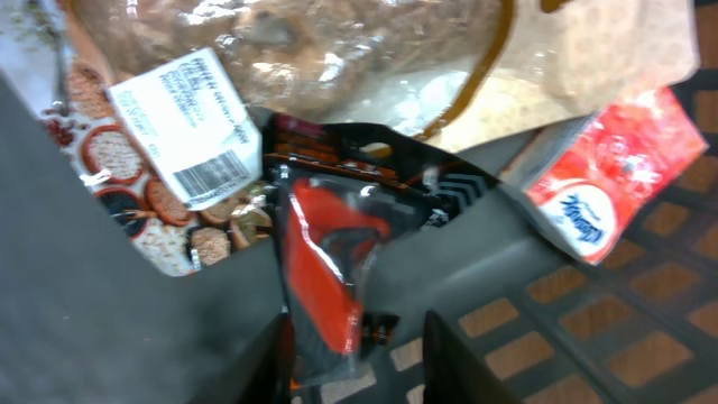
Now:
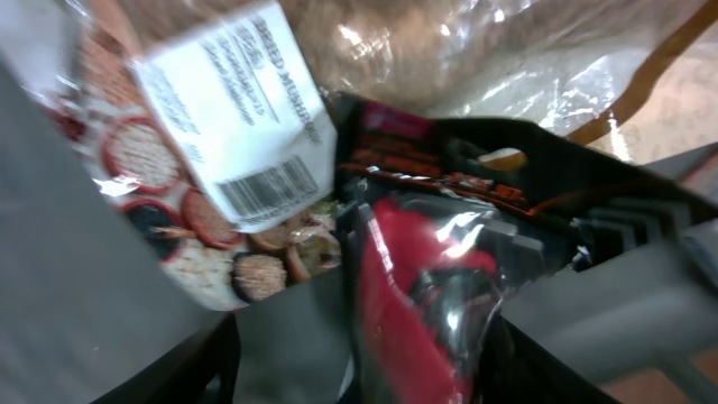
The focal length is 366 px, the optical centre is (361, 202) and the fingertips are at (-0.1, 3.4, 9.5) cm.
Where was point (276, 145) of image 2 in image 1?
[214, 142]
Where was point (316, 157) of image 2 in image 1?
[245, 151]
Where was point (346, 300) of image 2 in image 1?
[277, 258]
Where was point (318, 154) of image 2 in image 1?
[246, 148]
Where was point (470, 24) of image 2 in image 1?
[343, 57]
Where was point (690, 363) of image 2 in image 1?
[524, 290]
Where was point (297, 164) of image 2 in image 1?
[232, 156]
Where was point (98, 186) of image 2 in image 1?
[80, 180]
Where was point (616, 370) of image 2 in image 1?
[479, 303]
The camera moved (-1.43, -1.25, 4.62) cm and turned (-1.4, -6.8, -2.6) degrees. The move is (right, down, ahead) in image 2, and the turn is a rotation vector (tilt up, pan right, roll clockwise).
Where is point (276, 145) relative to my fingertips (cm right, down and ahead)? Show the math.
In image 1: (214, 142)
Lens distortion: small, but the shift is too small to rely on once the turn is undone
Estimated depth ~ 10.5 cm
Right of the camera = (x - centre x) * depth / focal length = (276 - 361) * 10.5 / 366 = -2.4 cm
Down from the camera = (y - centre y) * depth / focal length = (145 - 202) * 10.5 / 366 = -1.6 cm
From the fingertips = (right, down, depth) - fingertips = (-2.4, -1.6, 10.5) - (-0.1, 3.4, 9.5) = (-2.3, -5.0, 1.0) cm
If I closed now, would that point be between the fingertips? no
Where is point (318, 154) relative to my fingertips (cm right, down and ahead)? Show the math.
In image 1: (246, 148)
Lens distortion: small
With the camera's turn undone = (246, 148) rotated by (1.4, 6.8, 2.6) degrees = (295, 136)
Disparity in x = 295 - 318 = -23 px
Pixels from centre = 295 - 361 = -66 px
Depth = (focal length * move right - pixels from centre * move ahead) / disparity = (366 * (-1.43) - (-66) * 4.62) / (-23) = (-523.38 - (-304.92)) / (-23) = -218.46 / (-23) = 9.5 cm
Right of the camera = (x - centre x) * depth / focal length = (318 - 361) * 9.5 / 366 = -1.1 cm
Down from the camera = (y - centre y) * depth / focal length = (154 - 202) * 9.5 / 366 = -1.2 cm
From the fingertips = (right, down, depth) - fingertips = (-1.1, -1.2, 9.5) - (-0.1, 3.4, 9.5) = (-1.0, -4.6, 0.0) cm
If I closed now, would that point be between the fingertips? no
